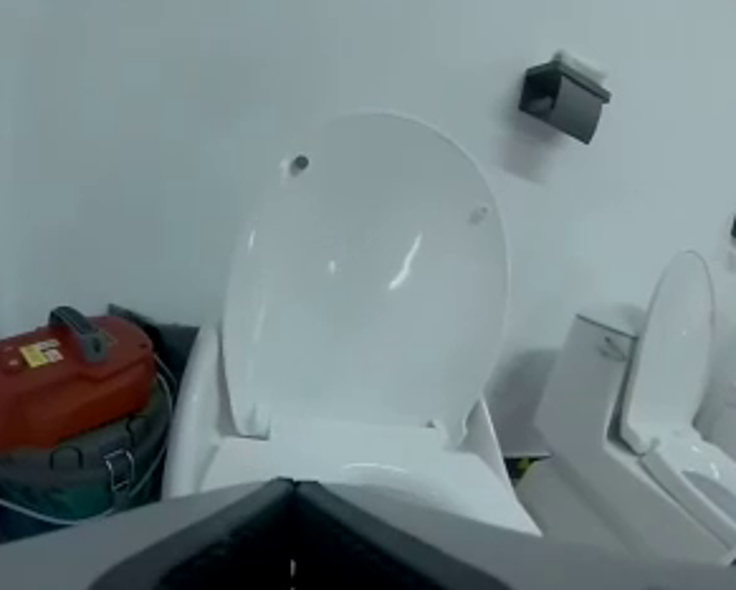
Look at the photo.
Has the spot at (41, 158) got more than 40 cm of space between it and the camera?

yes

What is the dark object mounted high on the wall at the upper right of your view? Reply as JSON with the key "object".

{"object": "toilet paper holder"}

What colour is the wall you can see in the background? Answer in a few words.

Pale bluish white

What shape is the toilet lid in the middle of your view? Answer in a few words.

Oval, rounded at the top

